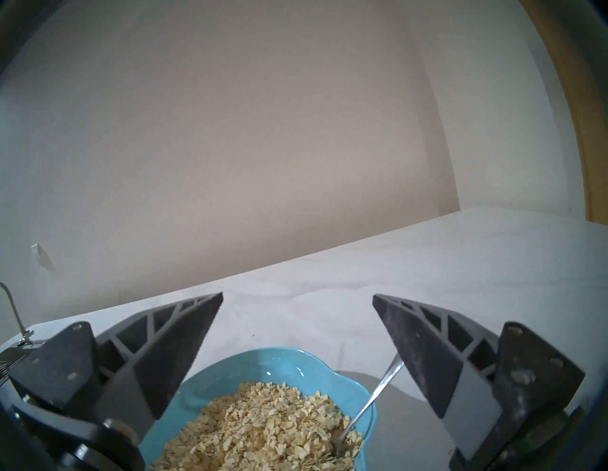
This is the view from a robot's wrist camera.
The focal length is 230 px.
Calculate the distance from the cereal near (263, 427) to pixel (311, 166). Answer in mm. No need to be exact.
871
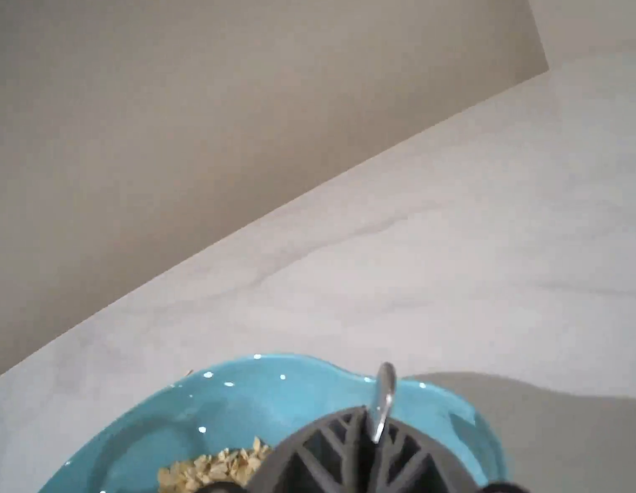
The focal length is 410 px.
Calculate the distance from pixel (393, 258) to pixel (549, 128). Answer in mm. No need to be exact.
288
